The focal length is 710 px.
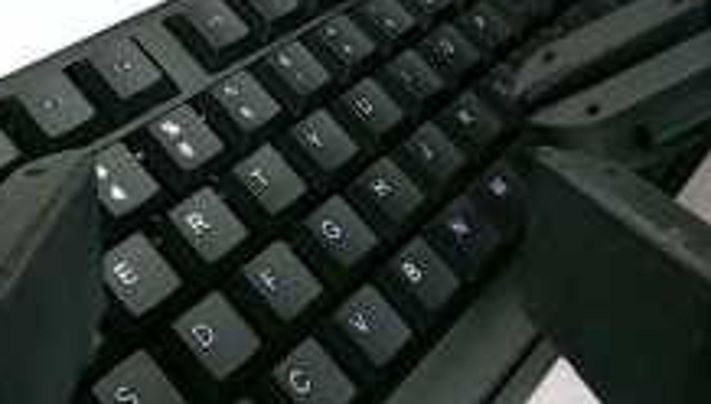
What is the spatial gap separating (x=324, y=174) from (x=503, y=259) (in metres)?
0.050

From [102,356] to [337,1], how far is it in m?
0.118

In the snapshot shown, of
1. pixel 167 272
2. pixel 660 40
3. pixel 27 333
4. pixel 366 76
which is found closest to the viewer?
pixel 27 333

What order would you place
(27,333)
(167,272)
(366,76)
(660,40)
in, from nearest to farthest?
(27,333) → (167,272) → (660,40) → (366,76)

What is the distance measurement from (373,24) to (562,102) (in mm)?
64

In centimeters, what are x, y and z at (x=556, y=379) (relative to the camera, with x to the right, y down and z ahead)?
(4.9, 4.4, 19.0)

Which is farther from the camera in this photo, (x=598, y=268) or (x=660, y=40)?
(x=660, y=40)

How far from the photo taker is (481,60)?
0.209 m

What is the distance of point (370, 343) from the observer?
151mm

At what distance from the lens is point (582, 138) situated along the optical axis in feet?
0.495

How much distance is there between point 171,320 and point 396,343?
0.156 ft

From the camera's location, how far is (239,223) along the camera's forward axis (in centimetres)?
15.1

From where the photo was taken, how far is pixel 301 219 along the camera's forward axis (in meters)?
0.162

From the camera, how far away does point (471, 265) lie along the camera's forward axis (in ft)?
0.564

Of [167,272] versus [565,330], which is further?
[167,272]

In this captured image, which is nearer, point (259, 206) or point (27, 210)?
point (27, 210)

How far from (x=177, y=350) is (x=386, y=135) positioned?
0.076 metres

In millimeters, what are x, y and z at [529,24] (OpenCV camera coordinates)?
(53, -55, 225)

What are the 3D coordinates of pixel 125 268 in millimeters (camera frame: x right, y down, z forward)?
(-45, 13, 135)

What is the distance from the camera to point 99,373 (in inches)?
5.06

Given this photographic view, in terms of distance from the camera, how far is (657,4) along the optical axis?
0.164 meters

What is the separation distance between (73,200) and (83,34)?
0.374 ft

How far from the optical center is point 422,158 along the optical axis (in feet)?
0.590
